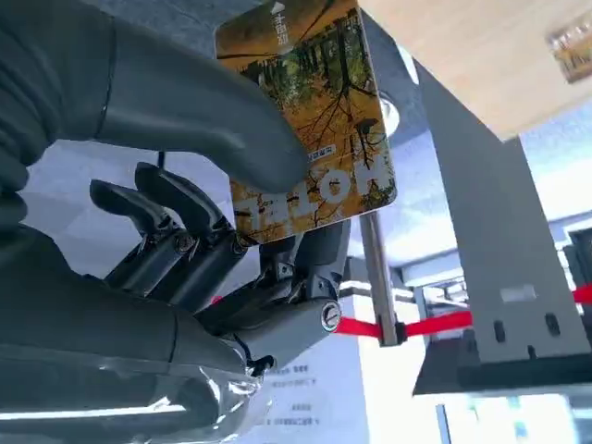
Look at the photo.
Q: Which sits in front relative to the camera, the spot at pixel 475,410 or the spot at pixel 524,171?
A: The spot at pixel 524,171.
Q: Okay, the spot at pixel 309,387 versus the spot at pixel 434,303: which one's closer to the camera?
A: The spot at pixel 309,387.
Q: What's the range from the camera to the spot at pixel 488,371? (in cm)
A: Approximately 81 centimetres.
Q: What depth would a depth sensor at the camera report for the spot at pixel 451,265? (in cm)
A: Approximately 315 centimetres.
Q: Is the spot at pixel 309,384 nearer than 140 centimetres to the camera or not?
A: No.
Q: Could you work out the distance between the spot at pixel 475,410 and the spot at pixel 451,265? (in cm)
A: Approximately 121 centimetres.
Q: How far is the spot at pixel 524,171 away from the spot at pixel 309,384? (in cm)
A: Approximately 259 centimetres.
